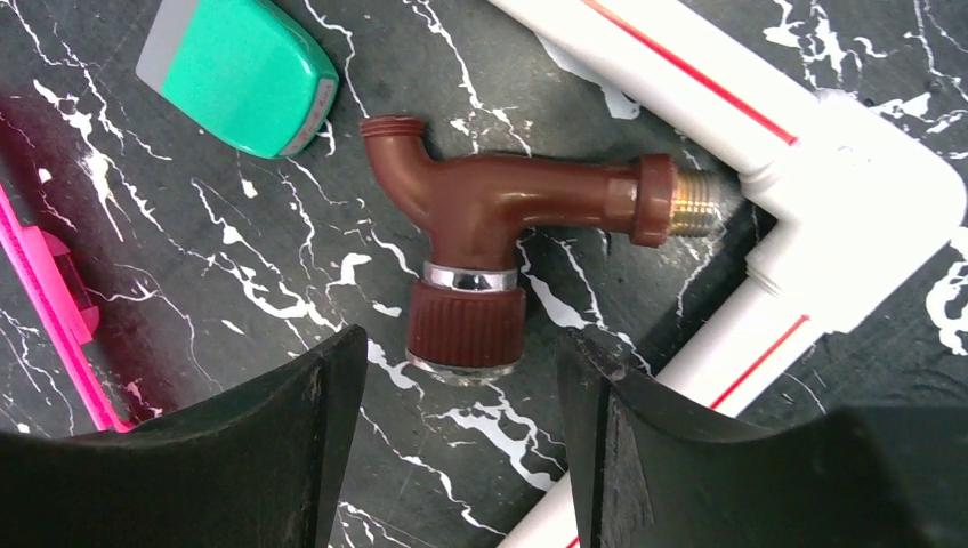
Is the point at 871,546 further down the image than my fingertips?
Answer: yes
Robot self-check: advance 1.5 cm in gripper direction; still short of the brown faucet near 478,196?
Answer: yes
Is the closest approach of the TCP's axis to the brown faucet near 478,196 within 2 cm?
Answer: no
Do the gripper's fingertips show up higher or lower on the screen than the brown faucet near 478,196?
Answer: lower
